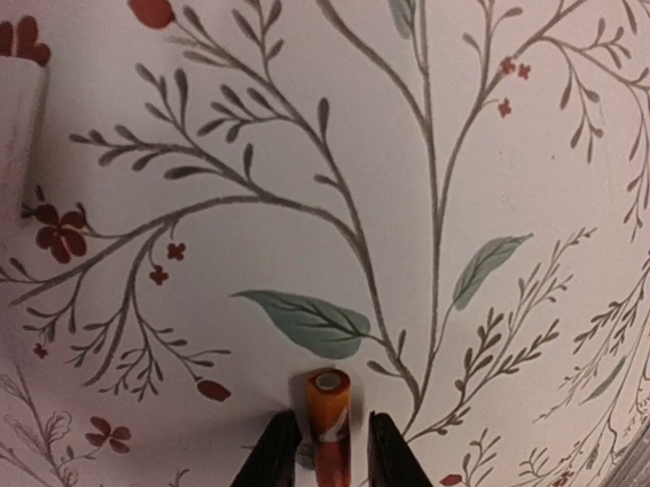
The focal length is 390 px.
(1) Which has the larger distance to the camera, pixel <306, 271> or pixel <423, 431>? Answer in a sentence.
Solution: Of pixel <306, 271> and pixel <423, 431>, the more distant from the viewpoint is pixel <423, 431>.
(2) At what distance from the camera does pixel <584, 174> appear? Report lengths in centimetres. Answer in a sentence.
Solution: The depth at pixel <584, 174> is 8.9 centimeters.
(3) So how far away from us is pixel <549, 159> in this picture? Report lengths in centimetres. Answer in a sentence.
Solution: Looking through the camera, pixel <549, 159> is about 8.4 centimeters away.
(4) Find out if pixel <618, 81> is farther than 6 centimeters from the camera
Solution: Yes.
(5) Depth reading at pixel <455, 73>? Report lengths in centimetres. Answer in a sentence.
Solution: In this image, the depth of pixel <455, 73> is roughly 7.2 centimeters.
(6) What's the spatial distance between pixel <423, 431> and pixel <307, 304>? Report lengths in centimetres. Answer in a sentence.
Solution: Going straight from pixel <423, 431> to pixel <307, 304> covers 6.2 centimeters.
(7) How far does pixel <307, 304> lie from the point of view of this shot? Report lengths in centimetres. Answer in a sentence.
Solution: The distance between the lens and pixel <307, 304> is 8.4 centimeters.
